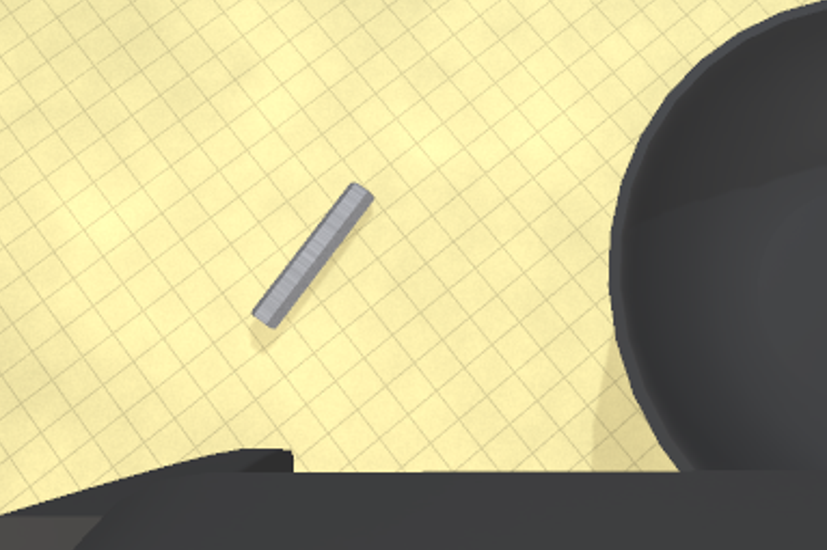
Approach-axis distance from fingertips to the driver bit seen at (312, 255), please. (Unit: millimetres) 160 millimetres
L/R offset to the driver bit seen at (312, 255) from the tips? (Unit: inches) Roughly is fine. left by 3 inches
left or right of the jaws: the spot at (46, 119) left
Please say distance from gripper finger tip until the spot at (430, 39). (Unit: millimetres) 209 millimetres
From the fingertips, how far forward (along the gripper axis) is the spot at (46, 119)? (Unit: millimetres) 181 millimetres
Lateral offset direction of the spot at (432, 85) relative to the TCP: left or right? left
